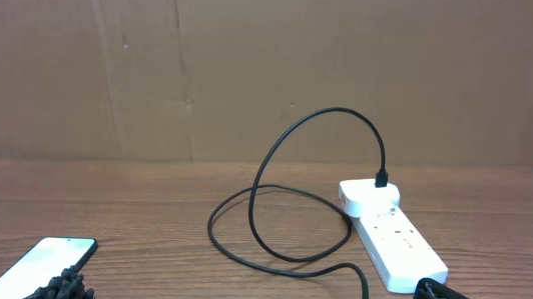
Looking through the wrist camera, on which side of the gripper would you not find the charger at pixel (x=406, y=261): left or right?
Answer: left
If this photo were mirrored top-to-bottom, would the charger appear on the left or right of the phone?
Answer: right
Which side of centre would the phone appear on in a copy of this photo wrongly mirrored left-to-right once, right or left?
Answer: right
